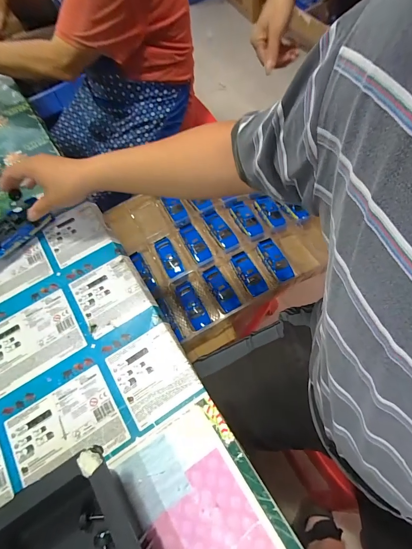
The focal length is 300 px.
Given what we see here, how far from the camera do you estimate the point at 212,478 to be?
359 mm

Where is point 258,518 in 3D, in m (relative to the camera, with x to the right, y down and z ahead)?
(0.059, 0.272, 0.337)

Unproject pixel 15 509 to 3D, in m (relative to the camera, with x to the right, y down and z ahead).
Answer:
(-0.179, 0.222, 0.285)

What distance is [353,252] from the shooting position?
8.79 inches

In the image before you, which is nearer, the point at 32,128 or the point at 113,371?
the point at 113,371

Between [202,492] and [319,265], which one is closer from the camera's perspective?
[202,492]

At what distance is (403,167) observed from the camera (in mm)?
180

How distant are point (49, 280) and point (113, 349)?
0.174 meters

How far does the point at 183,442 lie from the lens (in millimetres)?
378

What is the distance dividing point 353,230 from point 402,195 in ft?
0.136

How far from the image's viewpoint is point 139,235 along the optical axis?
0.898 meters

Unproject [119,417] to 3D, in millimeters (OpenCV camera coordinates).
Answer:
(-114, 188, 398)

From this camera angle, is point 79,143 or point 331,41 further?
point 79,143

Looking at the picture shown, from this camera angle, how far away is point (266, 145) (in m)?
0.314

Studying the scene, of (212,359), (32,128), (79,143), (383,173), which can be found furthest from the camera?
(79,143)

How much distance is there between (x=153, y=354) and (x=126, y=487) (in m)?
0.159

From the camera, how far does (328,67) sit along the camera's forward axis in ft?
0.747

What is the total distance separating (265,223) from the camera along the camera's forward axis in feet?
2.856

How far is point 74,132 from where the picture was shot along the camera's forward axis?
1.110 meters

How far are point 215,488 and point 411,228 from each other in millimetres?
345

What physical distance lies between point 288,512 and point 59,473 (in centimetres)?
90.0

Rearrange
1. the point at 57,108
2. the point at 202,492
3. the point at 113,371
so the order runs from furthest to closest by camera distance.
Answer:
1. the point at 57,108
2. the point at 113,371
3. the point at 202,492

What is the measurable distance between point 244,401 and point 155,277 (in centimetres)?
43.3
